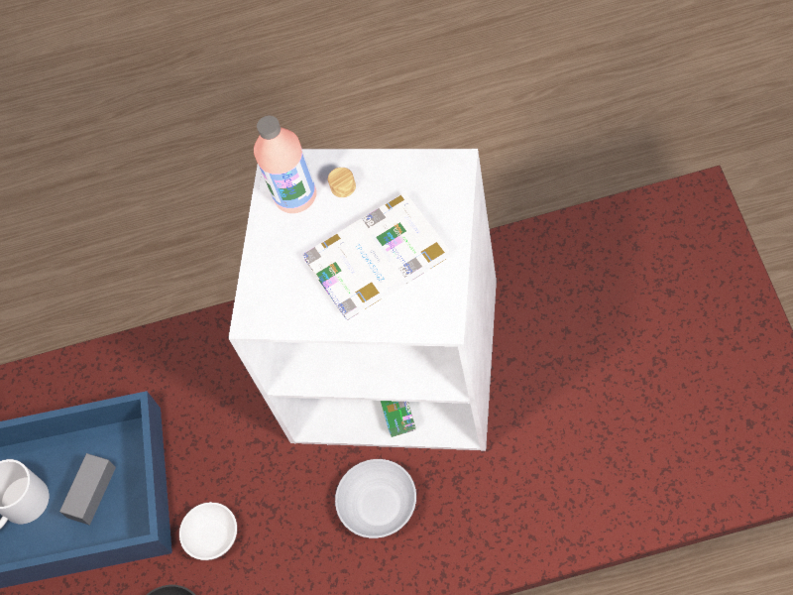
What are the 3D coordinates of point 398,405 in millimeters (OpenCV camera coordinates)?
(4, 176, 2055)

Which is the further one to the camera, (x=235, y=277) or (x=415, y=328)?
(x=235, y=277)

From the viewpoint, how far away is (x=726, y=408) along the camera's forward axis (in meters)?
2.026

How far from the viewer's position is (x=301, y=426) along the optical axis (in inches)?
82.80

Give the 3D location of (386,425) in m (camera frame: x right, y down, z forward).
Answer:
(-0.017, 0.213, 2.083)

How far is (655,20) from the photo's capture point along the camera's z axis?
352.0 cm

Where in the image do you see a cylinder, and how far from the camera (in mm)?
(341, 181), 1801 mm

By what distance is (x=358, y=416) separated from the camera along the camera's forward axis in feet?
6.881

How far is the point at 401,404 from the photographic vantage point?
2.055 meters

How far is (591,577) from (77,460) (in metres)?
1.255

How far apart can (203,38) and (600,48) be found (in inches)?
45.58

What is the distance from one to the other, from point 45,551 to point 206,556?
0.918 ft

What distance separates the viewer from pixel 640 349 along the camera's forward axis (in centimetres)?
209.3

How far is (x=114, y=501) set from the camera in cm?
209.4

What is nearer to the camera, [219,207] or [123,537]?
[123,537]

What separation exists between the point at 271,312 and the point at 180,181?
182.1 cm

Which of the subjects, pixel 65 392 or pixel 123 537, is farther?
pixel 65 392

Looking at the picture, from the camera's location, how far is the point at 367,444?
2.075 meters
